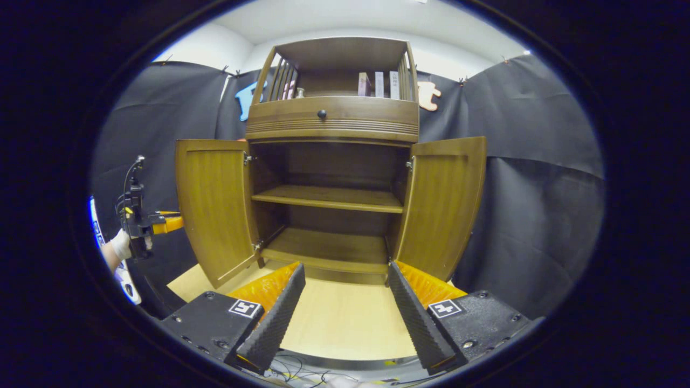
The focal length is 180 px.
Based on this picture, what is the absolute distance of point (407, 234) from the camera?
47.4 cm

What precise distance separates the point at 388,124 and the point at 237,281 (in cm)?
86.2

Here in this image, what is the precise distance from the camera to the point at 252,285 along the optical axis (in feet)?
0.317

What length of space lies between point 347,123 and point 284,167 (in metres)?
0.490

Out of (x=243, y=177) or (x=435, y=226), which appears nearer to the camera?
(x=435, y=226)

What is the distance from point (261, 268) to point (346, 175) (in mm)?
651

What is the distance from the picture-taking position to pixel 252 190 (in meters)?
0.556

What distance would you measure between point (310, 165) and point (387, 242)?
584 millimetres

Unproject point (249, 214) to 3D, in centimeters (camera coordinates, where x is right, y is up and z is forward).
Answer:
(-35.0, -6.5, 55.2)

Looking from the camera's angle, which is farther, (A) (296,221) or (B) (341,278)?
(A) (296,221)

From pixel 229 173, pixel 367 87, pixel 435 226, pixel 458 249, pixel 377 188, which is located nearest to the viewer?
pixel 458 249

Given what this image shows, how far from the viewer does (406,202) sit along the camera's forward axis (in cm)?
49.4

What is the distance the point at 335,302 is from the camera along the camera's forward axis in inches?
19.78

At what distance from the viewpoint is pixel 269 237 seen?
2.351 feet

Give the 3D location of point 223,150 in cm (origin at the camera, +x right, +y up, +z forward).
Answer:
(-35.5, 15.8, 38.7)

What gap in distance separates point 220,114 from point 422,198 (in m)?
1.111

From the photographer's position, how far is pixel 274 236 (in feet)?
2.527

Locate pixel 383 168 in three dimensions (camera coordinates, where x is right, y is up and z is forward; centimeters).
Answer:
(18.3, 16.6, 80.7)

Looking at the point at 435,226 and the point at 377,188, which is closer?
the point at 435,226

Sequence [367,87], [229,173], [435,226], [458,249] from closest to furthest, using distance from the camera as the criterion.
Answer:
1. [458,249]
2. [435,226]
3. [229,173]
4. [367,87]

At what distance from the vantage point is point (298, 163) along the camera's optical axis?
0.837 meters

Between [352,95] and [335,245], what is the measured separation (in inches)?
34.14

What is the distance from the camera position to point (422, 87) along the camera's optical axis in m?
0.843
